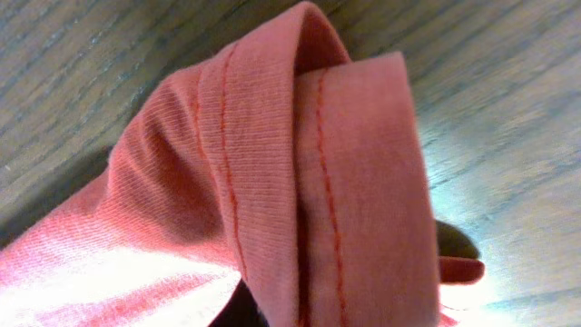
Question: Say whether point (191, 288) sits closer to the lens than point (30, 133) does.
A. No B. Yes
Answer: A

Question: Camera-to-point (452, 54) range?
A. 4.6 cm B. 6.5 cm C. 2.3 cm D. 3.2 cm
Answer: B

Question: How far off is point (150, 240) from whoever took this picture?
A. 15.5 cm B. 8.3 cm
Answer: B

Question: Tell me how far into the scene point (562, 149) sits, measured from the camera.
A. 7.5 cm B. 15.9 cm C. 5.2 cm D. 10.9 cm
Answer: A

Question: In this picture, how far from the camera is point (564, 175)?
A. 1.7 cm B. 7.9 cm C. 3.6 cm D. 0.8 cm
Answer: B

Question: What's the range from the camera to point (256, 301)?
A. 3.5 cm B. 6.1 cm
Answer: B

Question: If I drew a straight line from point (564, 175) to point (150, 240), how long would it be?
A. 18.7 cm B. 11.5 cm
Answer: B

